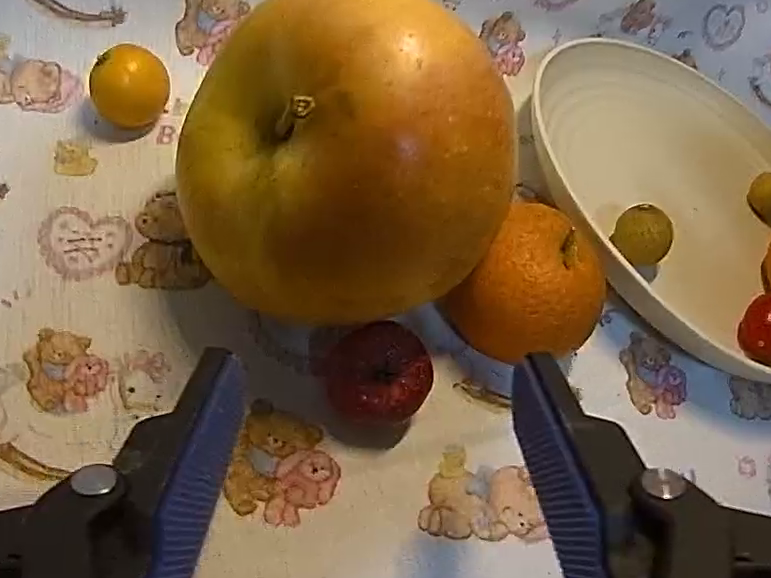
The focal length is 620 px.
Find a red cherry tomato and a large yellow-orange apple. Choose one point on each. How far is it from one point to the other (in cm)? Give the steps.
Red cherry tomato: at (767, 328), depth ≈ 20.0 cm
Large yellow-orange apple: at (345, 152), depth ≈ 11.5 cm
Difference across the image ≈ 16.9 cm
Depth difference = 20.0 − 11.5 = 8.5 cm
Total distance = √(difference across the image² + depth difference²) = √(16.9² + 8.5²) = 18.9 cm
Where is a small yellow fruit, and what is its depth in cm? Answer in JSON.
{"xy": [128, 84], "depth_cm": 18.6}
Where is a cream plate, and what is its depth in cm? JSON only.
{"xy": [628, 125], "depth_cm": 28.0}
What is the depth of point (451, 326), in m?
0.19
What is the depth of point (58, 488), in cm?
6.9
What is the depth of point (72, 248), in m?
0.16
